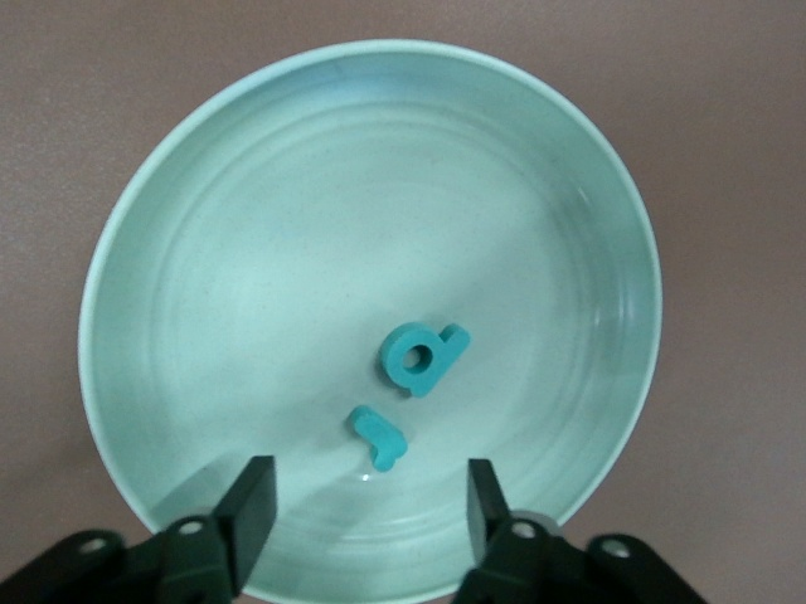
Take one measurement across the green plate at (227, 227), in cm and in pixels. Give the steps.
Real size ≈ 19.4 cm
Opposite edges: (79, 322), (660, 322)
Apparent size = 660 − 79 = 581 px
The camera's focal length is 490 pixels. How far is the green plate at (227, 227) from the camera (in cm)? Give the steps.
Distance = focal length × real size / apparent size = 490 × 19.4 / 581 = 16.4 cm
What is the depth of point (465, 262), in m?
0.182
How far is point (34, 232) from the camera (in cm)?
15.1
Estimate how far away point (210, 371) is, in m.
0.165
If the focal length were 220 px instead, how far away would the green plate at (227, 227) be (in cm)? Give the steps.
Distance = focal length × real size / apparent size = 220 × 19.4 / 581 = 7.3 cm
